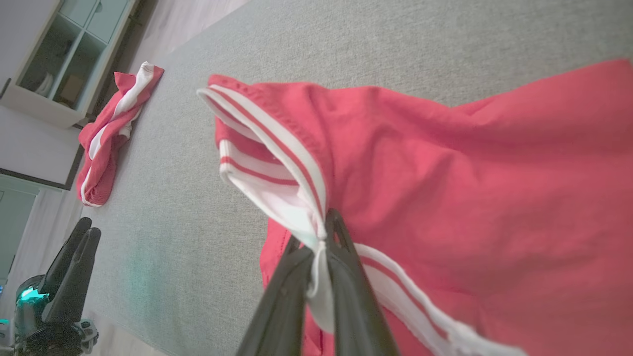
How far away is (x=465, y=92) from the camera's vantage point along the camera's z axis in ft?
0.479

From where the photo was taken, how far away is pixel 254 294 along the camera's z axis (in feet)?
0.656

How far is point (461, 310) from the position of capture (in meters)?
0.113

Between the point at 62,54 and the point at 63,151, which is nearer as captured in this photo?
the point at 62,54

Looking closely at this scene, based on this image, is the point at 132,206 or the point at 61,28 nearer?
the point at 132,206

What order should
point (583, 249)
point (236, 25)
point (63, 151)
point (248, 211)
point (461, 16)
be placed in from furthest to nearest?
point (63, 151)
point (236, 25)
point (248, 211)
point (461, 16)
point (583, 249)

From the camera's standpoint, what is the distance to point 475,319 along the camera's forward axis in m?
0.112

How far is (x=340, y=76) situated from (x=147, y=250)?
29.5 centimetres

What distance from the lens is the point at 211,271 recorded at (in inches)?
9.04

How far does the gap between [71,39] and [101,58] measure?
184 millimetres

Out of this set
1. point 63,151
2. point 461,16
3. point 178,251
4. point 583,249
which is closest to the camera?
point 583,249

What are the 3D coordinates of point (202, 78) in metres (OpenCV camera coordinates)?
(-0.152, -0.158, 0.320)

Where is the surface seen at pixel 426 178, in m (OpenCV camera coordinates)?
(0.054, -0.010, 0.120)

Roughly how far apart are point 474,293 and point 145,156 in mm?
411

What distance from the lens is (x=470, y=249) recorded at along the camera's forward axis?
113 mm

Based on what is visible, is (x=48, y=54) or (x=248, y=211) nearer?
(x=248, y=211)

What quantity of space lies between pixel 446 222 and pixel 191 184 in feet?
0.824

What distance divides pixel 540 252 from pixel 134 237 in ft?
1.314

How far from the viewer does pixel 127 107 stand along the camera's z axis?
1.278ft

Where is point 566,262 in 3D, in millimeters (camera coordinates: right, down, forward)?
(107, 27, 99)

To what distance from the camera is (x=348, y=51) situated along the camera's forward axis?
19.7cm

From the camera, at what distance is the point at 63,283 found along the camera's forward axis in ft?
0.666

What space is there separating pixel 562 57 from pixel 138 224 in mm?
430
